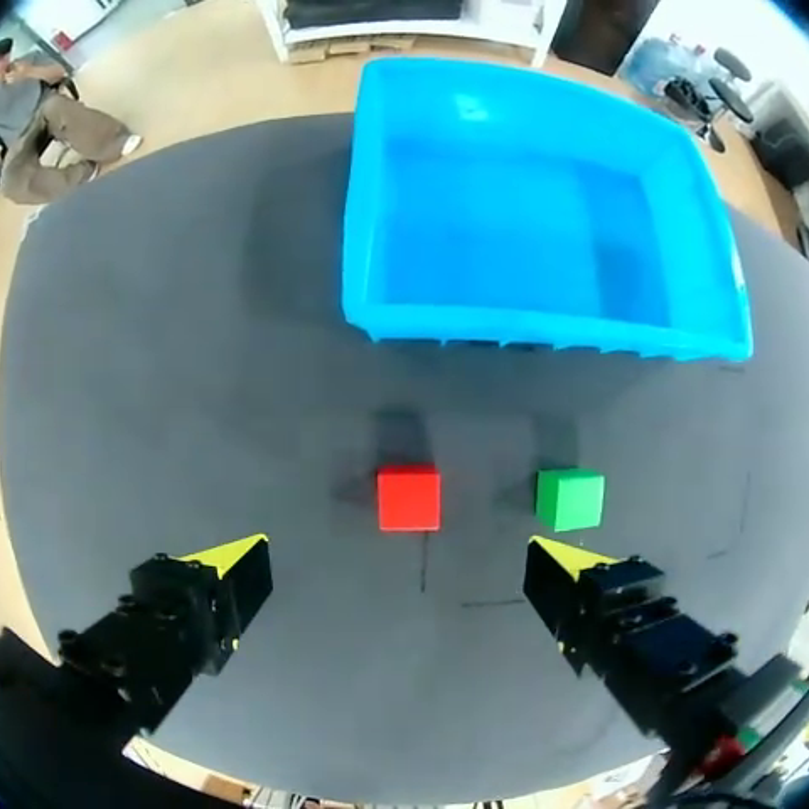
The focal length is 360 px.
Query: Which horizontal direction in the frame leads the red cube near (410,496) to the box near (533,322)?
A) right B) left
Result: A
Query: Toward the red cube near (410,496): must the green cube near (570,499) shift left or right in the frame?
A) right B) left
Result: B
Query: Is a finger opening of 0.05 metres too small for the red cube near (410,496)?
A) Yes B) No
Result: B
Query: Choose down or up: on screen, which way is the red cube near (410,496) from the box near (533,322)?
A) down B) up
Result: A
Query: Is the box near (533,322) down or up from the green cube near (570,499) as it appears in the image?
A) down B) up
Result: B
